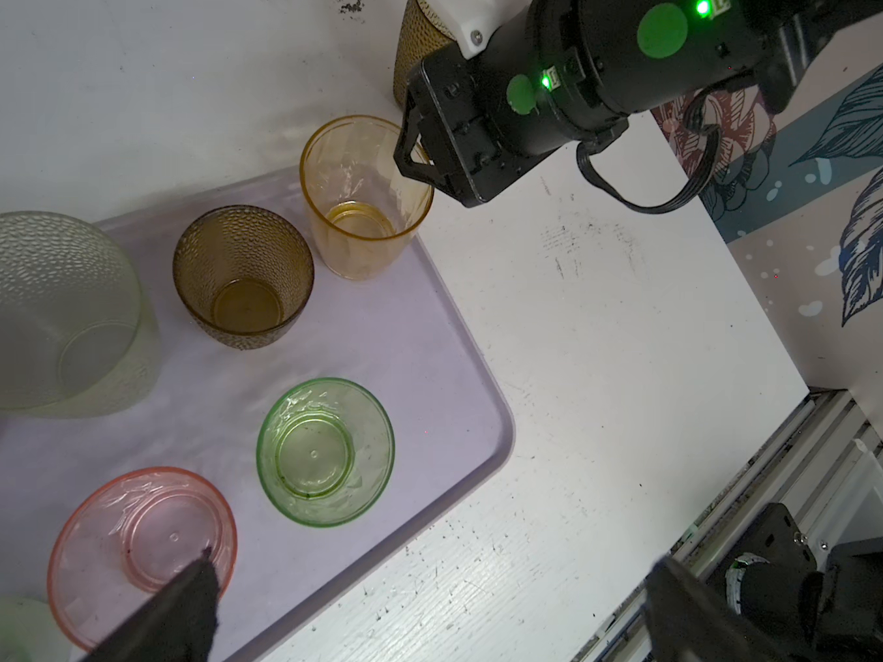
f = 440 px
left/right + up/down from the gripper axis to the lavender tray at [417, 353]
0.2 in left, then 3.5 in down
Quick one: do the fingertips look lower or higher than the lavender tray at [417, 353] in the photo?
lower
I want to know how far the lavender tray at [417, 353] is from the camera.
14.0 in
